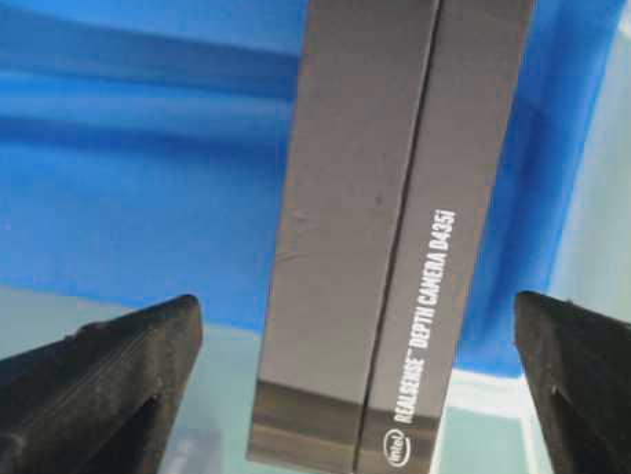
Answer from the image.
- the point at <477, 386> z distance from camera (inches): 14.2
- which nearer the point at <389, 201> or the point at <591, 250>: point at <389, 201>
- distance the point at <591, 250> to the point at <477, 386> (inches): 3.5
- the point at <449, 108> depth from viewpoint (inches): 8.6
- the point at <72, 14> distance from lens (inches): 12.5
- the point at <630, 358> observed depth (inches): 4.5
